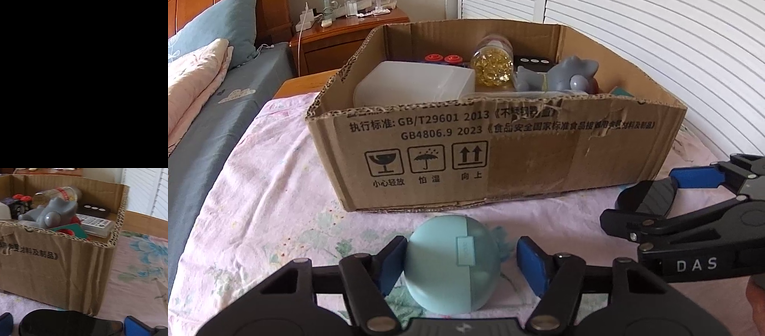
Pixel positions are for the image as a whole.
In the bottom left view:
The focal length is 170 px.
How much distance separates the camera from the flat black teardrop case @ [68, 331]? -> ~12 centimetres
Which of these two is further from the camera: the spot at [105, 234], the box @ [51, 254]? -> the spot at [105, 234]
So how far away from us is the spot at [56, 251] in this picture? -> ~12 centimetres
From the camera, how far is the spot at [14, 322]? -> ~14 centimetres
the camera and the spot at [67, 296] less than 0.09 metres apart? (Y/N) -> N
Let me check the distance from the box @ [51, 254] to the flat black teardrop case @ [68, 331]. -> ~6 centimetres
